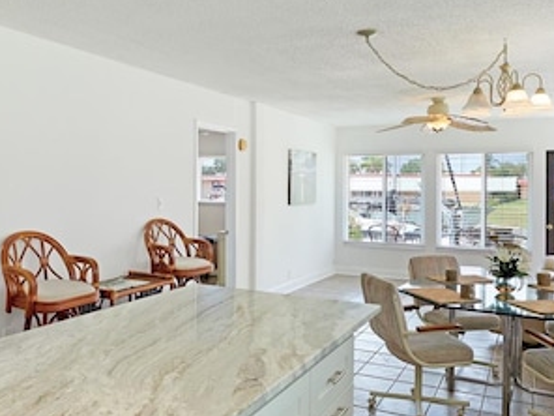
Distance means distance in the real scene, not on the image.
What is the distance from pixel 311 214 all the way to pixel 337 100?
233cm

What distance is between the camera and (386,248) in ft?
29.3

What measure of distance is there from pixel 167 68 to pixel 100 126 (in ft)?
2.63

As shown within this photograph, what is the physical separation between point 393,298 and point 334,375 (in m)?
1.43

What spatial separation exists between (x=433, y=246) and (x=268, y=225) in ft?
9.76

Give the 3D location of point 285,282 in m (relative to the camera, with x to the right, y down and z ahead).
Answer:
(0.09, 0.98, 7.45)

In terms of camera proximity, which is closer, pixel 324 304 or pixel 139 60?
pixel 324 304

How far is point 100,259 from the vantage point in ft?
14.5

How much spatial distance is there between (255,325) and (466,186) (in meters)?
7.07

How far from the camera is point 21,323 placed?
146 inches

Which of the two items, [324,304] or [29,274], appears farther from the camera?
[29,274]

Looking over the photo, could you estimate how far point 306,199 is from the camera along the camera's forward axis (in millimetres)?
7984

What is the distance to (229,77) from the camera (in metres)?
5.14

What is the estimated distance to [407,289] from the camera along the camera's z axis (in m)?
3.87

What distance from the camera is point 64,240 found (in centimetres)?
408

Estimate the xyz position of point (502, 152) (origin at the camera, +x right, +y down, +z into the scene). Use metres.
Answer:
(3.23, -0.81, 8.23)

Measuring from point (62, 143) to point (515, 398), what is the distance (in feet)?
12.0

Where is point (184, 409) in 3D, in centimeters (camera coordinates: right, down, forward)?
(-22, 46, 129)

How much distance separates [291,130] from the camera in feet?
24.7

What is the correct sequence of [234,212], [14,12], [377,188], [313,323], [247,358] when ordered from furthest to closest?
1. [377,188]
2. [234,212]
3. [14,12]
4. [313,323]
5. [247,358]

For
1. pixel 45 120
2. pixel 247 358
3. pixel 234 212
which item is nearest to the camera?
pixel 247 358

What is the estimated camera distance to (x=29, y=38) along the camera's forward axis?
3.71m

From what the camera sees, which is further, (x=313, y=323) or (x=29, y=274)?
(x=29, y=274)
